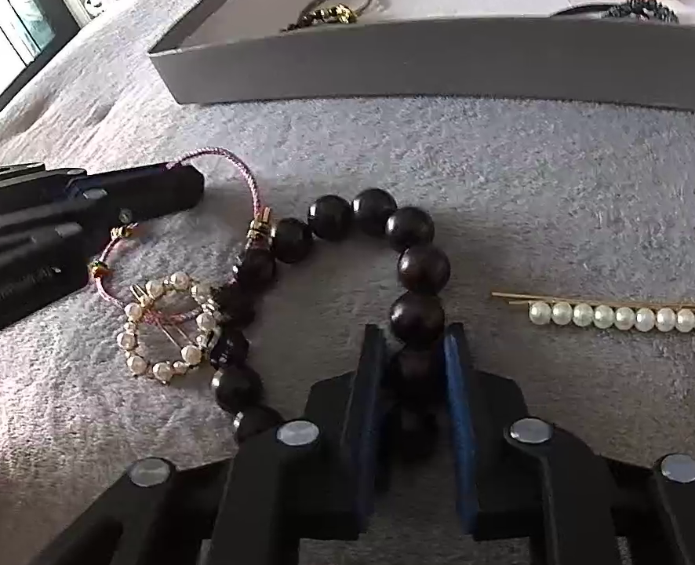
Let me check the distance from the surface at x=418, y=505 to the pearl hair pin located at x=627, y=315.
7 cm.
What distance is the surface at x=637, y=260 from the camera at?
12 cm.
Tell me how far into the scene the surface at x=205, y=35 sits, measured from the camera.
25 cm.
